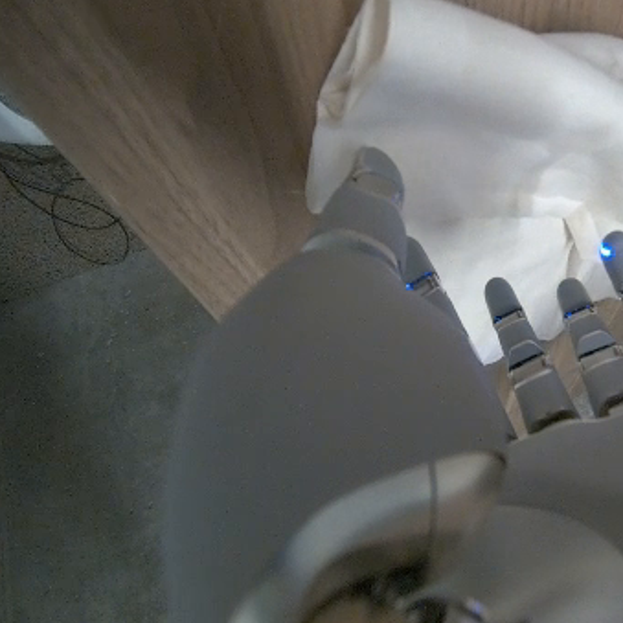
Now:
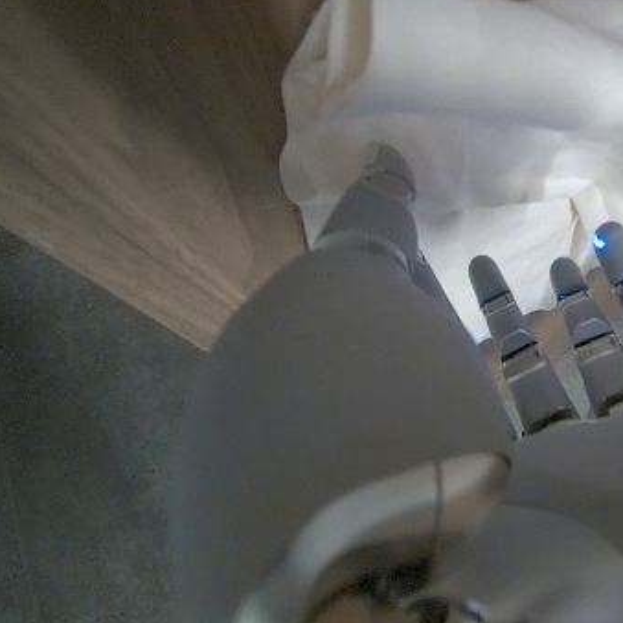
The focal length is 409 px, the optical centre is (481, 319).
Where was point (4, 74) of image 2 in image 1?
[112, 53]
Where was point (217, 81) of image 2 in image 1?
[264, 76]
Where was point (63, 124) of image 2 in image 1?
[145, 97]
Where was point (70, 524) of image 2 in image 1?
[60, 561]
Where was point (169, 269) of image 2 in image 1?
[206, 239]
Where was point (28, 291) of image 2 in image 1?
[53, 326]
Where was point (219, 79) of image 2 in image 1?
[265, 75]
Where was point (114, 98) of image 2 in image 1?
[186, 81]
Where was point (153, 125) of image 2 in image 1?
[211, 107]
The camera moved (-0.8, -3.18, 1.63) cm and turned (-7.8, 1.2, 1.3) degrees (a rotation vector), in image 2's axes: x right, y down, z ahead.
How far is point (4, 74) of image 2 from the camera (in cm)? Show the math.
Same point in image 1: (112, 53)
Lens distortion: small, but non-square pixels can throw off triangulation
Depth by eye: about 7.9 cm
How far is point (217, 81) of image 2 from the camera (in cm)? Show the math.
Same point in image 1: (264, 76)
Lens distortion: small, but non-square pixels can throw off triangulation
Depth by eye: about 10.1 cm
